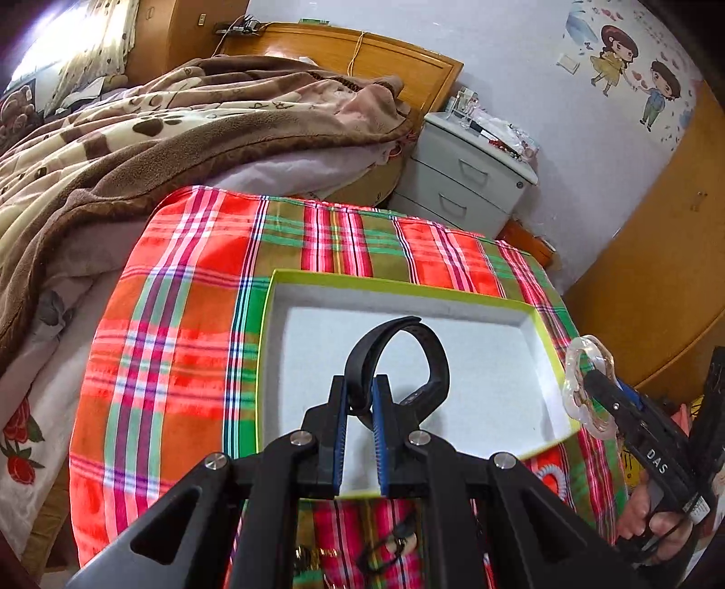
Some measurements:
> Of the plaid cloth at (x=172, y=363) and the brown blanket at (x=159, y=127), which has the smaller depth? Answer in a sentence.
Of the plaid cloth at (x=172, y=363) and the brown blanket at (x=159, y=127), the shallower in depth is the plaid cloth.
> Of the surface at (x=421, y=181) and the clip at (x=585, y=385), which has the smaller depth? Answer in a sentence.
Of the surface at (x=421, y=181) and the clip at (x=585, y=385), the shallower in depth is the clip at (x=585, y=385).
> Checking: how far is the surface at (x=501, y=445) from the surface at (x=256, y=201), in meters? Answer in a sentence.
The straight-line distance between the surface at (x=501, y=445) and the surface at (x=256, y=201) is 0.342 m.
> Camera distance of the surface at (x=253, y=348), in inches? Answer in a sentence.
The surface at (x=253, y=348) lies at roughly 7.3 in from the camera.
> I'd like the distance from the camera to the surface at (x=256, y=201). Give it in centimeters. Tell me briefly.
The surface at (x=256, y=201) is at a depth of 27.8 cm.
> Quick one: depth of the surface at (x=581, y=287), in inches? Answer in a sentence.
In camera coordinates, the surface at (x=581, y=287) has a depth of 43.0 in.
